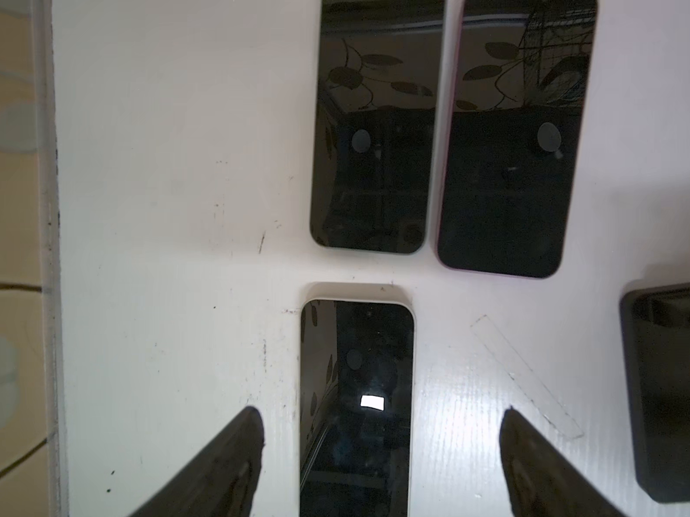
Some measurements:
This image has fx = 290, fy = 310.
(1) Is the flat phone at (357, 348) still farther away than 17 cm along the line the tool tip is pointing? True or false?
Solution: False
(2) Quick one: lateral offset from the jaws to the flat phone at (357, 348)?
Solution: Best guess: 1.5 cm left.
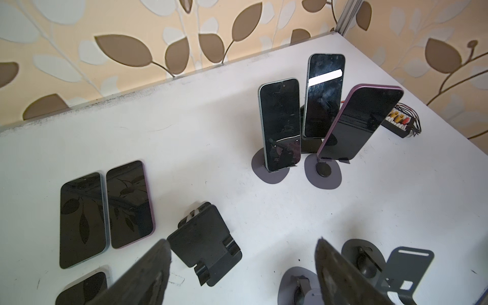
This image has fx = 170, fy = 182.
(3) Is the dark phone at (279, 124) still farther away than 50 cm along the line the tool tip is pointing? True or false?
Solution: False
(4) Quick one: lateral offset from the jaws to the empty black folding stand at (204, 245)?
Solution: Best guess: 5.3 cm left.
